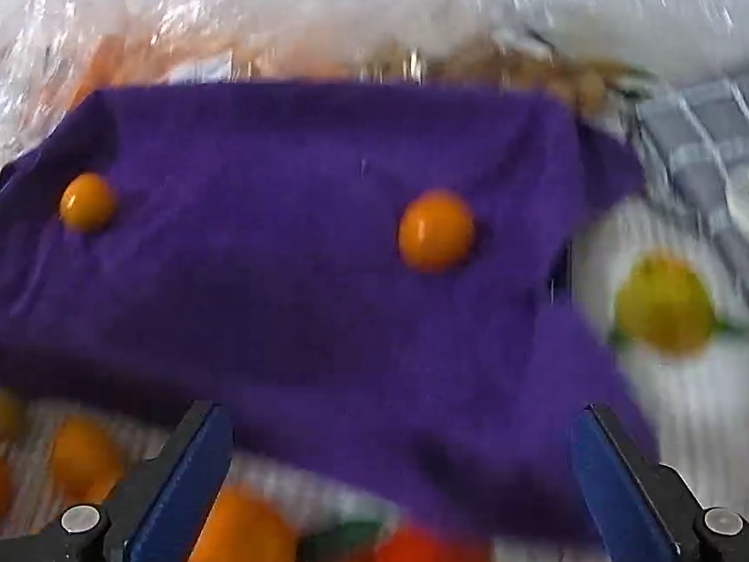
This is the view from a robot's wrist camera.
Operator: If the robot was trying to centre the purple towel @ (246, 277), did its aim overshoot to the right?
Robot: yes
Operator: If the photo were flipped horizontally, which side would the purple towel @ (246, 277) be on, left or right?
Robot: right
